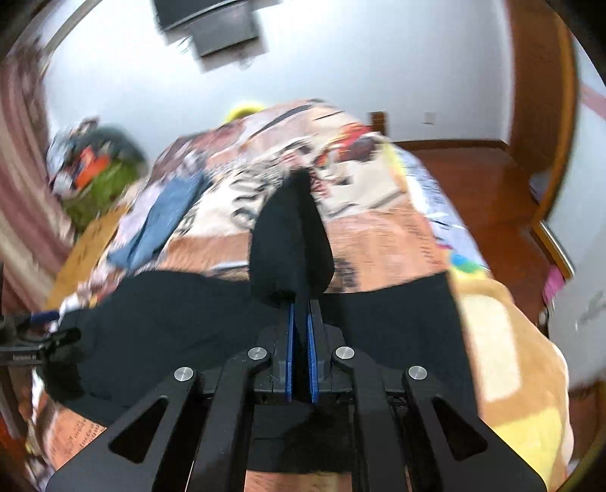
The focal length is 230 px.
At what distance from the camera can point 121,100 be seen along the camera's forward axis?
1063 mm

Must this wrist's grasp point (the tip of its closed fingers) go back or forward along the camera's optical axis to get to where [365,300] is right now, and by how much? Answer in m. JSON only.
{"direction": "forward", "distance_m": 0.102}

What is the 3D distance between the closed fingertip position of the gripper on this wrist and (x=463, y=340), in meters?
0.168

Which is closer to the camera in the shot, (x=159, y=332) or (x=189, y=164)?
(x=159, y=332)

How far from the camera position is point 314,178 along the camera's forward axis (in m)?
0.426

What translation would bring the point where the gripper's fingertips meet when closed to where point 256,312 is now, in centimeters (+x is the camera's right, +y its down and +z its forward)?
(-4.0, 2.4, 9.4)

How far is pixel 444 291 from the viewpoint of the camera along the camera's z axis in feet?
0.682

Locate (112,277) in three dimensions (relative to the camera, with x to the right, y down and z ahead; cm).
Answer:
(-44.5, 6.3, 43.6)

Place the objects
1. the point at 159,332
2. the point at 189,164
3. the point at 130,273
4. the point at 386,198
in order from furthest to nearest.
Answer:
the point at 189,164
the point at 130,273
the point at 386,198
the point at 159,332

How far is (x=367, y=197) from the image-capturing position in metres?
0.365

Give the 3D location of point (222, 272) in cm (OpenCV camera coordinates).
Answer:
(-10.8, 3.2, 33.0)

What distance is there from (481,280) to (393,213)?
16.4 centimetres

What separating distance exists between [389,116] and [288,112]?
1110 mm

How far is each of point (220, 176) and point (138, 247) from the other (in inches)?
11.85

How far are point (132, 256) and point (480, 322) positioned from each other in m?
0.659

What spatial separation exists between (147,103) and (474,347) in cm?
190.9

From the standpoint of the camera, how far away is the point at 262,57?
103.5cm

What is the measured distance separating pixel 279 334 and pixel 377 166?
1.288 ft

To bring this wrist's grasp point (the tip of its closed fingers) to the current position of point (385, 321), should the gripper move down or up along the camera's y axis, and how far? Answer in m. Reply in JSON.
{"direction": "down", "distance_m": 0.032}

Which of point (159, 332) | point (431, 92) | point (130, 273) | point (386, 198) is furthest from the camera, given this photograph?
point (431, 92)

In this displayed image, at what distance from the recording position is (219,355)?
187mm

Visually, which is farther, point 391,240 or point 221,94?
point 221,94

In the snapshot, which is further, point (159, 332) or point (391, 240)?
point (391, 240)

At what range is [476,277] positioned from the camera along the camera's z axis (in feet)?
0.729

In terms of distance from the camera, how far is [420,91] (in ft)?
3.802

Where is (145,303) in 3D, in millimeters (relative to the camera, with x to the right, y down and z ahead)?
(-190, 66, 245)

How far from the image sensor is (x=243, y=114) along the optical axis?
4.314ft
